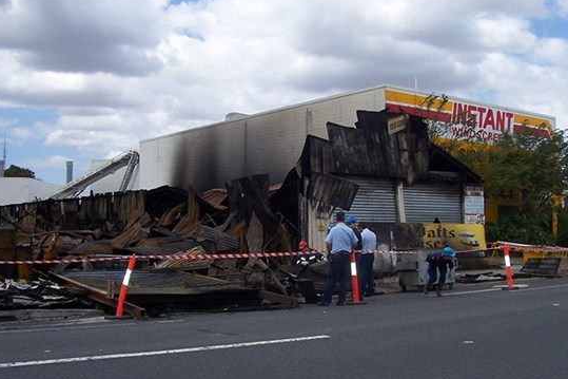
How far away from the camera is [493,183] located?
2986cm

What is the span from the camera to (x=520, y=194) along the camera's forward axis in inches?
1253

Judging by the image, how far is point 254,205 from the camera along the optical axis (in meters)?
21.6

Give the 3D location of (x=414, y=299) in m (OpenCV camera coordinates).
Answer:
(2.86, 2.40, 15.47)

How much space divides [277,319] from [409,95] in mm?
19458

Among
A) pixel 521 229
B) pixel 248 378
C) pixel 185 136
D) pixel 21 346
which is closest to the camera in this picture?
pixel 248 378

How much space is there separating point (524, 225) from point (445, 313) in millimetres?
20004

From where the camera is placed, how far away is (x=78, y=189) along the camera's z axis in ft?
142

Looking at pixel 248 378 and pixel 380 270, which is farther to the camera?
pixel 380 270

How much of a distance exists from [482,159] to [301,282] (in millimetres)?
17901

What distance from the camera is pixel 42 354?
8159 millimetres

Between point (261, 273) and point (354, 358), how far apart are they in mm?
7649

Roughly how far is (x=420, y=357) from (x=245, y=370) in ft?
7.14

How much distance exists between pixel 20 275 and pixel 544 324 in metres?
10.9

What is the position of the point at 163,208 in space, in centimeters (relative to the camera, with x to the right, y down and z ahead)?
(-436, 69, 2568)

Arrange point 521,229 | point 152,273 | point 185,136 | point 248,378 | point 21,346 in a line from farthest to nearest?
1. point 185,136
2. point 521,229
3. point 152,273
4. point 21,346
5. point 248,378

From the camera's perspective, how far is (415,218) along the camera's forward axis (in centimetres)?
2446

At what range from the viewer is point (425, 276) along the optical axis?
17.3 m

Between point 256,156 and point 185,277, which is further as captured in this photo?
point 256,156

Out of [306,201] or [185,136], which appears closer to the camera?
[306,201]

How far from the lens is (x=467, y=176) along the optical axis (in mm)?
25706

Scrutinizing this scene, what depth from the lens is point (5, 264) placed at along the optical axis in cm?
1542

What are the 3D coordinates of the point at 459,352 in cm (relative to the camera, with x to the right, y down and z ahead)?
(216, 199, 865)
